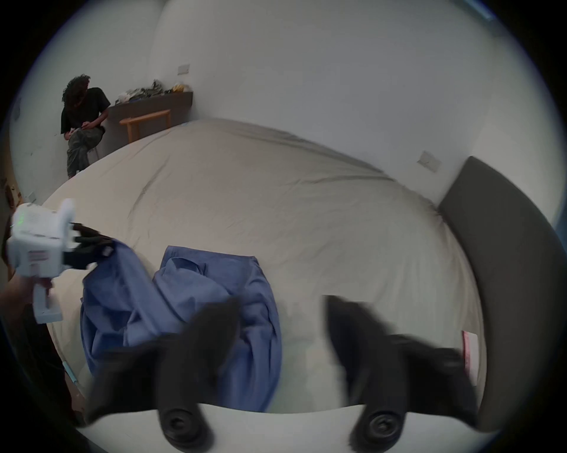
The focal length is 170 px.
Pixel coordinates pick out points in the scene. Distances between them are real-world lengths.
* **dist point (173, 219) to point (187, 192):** 11 centimeters.
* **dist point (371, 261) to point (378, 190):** 50 centimeters.
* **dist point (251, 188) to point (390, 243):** 48 centimeters.
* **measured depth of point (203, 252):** 31 centimeters.
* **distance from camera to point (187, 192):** 43 centimeters.
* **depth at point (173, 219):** 36 centimeters.
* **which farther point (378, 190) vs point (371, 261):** Point (378, 190).
